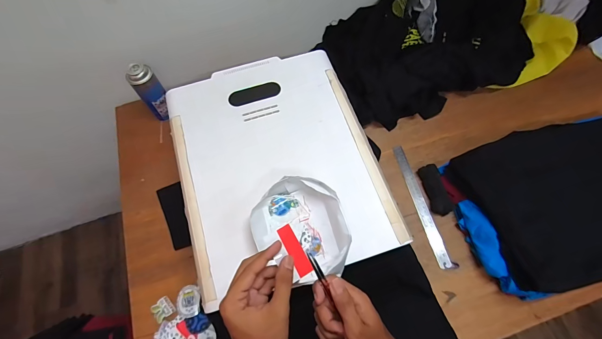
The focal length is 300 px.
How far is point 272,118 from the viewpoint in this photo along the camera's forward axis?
0.678 meters

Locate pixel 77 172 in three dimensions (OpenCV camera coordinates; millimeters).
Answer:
(-1229, 18, 1668)

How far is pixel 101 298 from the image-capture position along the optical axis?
145.6 cm

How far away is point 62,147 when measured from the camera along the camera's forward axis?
161.5 centimetres

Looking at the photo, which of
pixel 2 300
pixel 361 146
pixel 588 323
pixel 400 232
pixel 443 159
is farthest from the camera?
pixel 2 300

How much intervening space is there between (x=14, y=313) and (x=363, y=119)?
180.9 centimetres

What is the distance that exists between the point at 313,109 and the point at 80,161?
5.234 feet

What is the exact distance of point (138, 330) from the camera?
0.652 meters

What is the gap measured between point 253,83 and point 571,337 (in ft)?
5.563

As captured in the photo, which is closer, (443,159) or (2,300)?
(443,159)

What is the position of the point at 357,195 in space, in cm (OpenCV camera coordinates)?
(11.4, 5.2, 60.6)

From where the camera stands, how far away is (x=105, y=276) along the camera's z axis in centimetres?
150.2

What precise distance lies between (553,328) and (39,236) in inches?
98.89

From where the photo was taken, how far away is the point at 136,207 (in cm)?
77.6

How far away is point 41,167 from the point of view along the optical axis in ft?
5.176

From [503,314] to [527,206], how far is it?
245 mm

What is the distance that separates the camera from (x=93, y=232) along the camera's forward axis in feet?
5.223

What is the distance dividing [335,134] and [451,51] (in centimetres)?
43.5

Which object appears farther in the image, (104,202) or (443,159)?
(104,202)

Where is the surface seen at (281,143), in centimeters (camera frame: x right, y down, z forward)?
(-4.3, -5.7, 65.4)

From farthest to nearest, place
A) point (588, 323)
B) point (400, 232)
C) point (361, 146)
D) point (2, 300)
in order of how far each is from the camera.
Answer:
point (2, 300) → point (588, 323) → point (361, 146) → point (400, 232)

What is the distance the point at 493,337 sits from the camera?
0.644 m

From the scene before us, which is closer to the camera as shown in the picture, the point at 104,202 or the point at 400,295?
the point at 400,295
